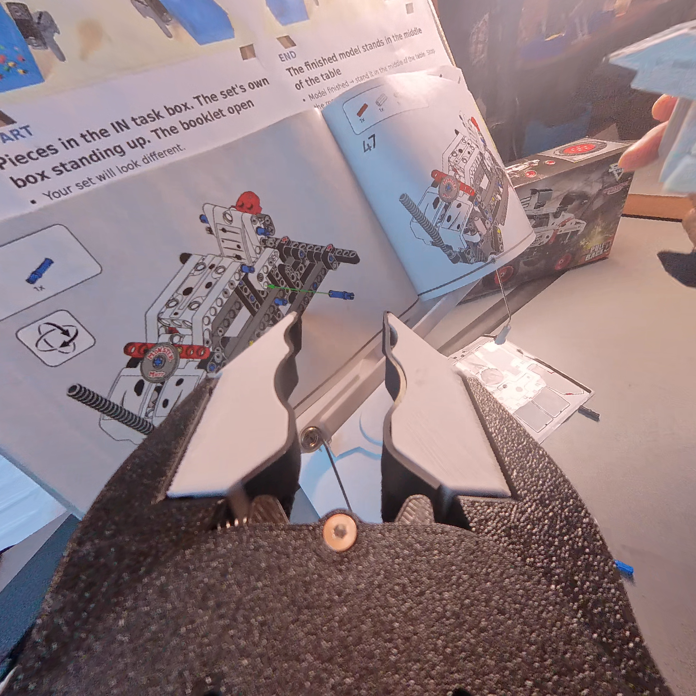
Input: The spot at (371, 148) or the spot at (26, 418), farther from camera?
(a) the spot at (26, 418)
(b) the spot at (371, 148)
Output: b
Input: Please tell me whether the spot at (600, 142) or the spot at (8, 401) is farther from the camera.
(a) the spot at (600, 142)
(b) the spot at (8, 401)
Output: a
Input: For this image, determine the depth of the spot at (478, 386).
(a) 92 millimetres
(b) 131 millimetres
(c) 186 millimetres
Output: a
Input: What's the depth to the spot at (339, 129)?
(a) 405 millimetres
(b) 252 millimetres
(c) 156 millimetres
Output: c
Input: what depth is the spot at (218, 159) at
(a) 374 millimetres
(b) 133 millimetres
(c) 627 millimetres
(d) 223 millimetres
Output: b
